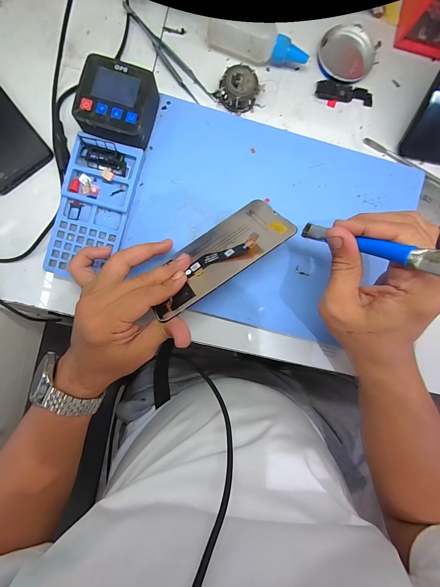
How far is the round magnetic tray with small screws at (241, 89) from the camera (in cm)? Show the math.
Opposite edges: (239, 64), (239, 113)
True size parallel to the image plane ≈ 5.5 cm
Size in pixels = 113 - 64 = 49 px
Focal length ≈ 270 px
Distance from the camera = focal length * true size / size in pixels = 270 * 5.5 / 49 = 30.3 cm
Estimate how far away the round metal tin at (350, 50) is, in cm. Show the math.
Opposite edges: (316, 54), (376, 54)
True size parallel to the image plane ≈ 7.0 cm
Size in pixels = 376 - 316 = 60 px
Distance from the camera = focal length * true size / size in pixels = 270 * 7.0 / 60 = 31.5 cm
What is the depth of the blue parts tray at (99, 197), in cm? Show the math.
Opposite edges: (105, 141), (67, 277)
True size parallel to the image plane ≈ 15.0 cm
Size in pixels = sqrt((105 - 67)^2 + (277 - 141)^2) = 141 px
Distance from the camera = focal length * true size / size in pixels = 270 * 15.0 / 141 = 28.7 cm
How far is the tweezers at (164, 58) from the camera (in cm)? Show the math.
Opposite edges: (125, 0), (214, 101)
True size parallel to the image plane ≈ 15.1 cm
Size in pixels = sqrt((214 - 125)^2 + (101 - 0)^2) = 135 px
Distance from the camera = focal length * true size / size in pixels = 270 * 15.1 / 135 = 30.2 cm
